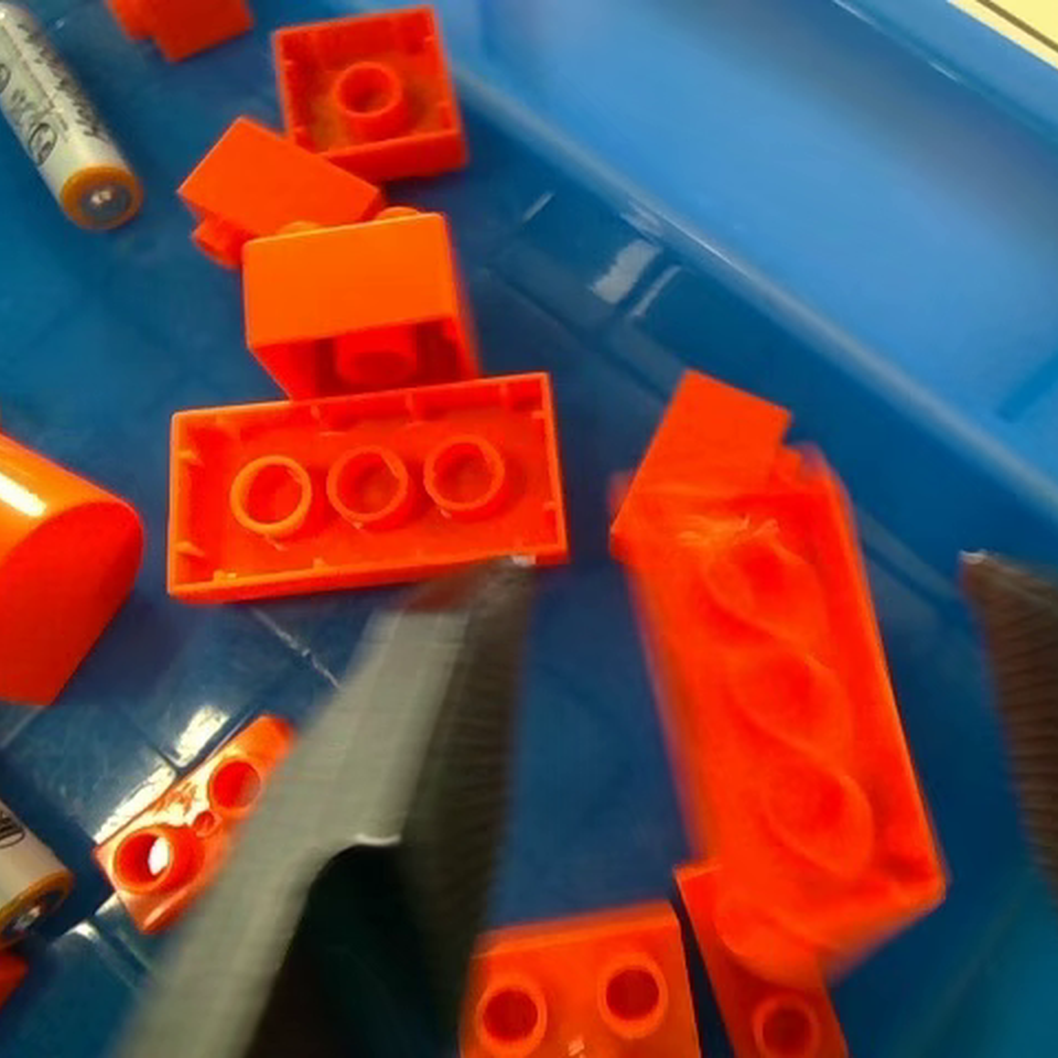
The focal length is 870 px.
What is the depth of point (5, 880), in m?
0.123
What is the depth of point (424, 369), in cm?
14.7
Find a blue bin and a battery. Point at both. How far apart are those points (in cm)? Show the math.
Blue bin: pixel (1041, 364), depth ≈ 13.7 cm
Battery: pixel (58, 126), depth ≈ 16.4 cm
Offset across the image ≈ 18.1 cm
Depth offset = 16.4 - 13.7 = 2.7 cm
Distance = sqrt(offset across the image^2 + depth offset^2) = sqrt(18.1^2 + 2.7^2) = 18.3 cm
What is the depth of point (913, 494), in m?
0.152
